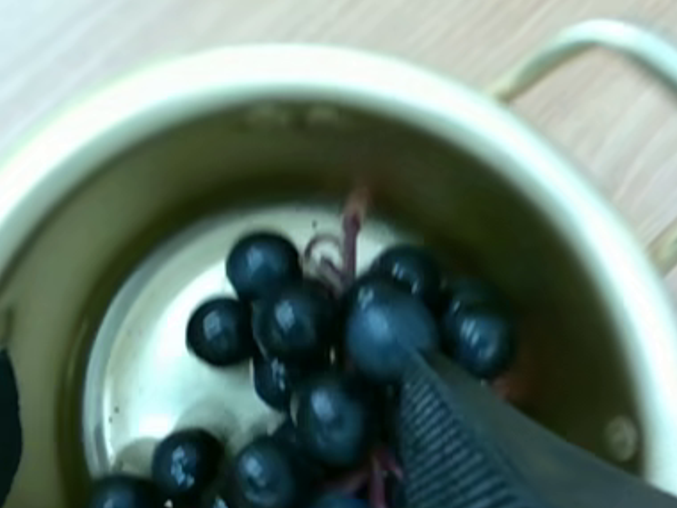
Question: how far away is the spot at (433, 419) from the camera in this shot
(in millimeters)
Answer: Around 105 millimeters.

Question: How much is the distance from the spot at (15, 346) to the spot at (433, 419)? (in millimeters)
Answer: Around 108 millimeters.

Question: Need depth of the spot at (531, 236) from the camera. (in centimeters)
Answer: Around 16.1 centimeters.

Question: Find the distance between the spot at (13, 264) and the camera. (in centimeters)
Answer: Around 14.6 centimeters.

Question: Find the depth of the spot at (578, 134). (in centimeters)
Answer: Around 22.9 centimeters.

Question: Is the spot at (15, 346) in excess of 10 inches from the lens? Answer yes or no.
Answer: No.

